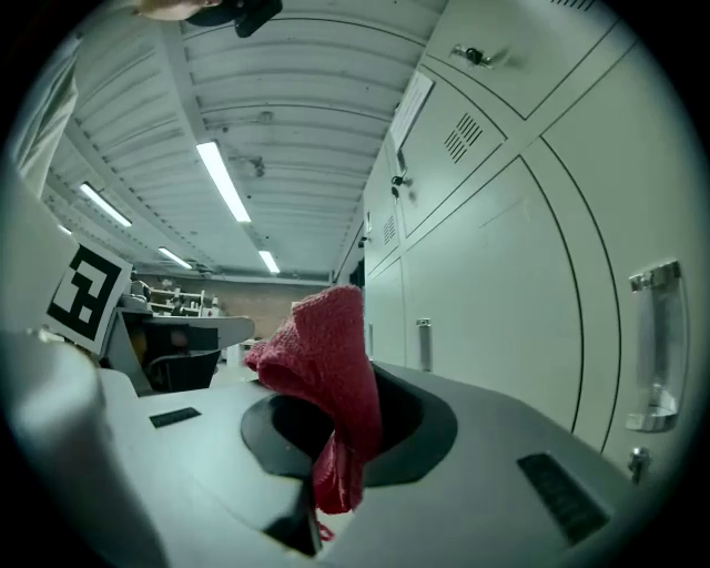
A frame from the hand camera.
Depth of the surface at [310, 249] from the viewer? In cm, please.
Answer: 371.5 cm.
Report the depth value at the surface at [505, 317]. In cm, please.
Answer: 13.7 cm.
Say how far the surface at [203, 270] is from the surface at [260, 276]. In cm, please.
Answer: 163.9 cm.
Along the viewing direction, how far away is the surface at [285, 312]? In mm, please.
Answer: 4602 mm.
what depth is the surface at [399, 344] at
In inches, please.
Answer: 13.9 in.
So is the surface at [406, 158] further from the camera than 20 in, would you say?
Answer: No.
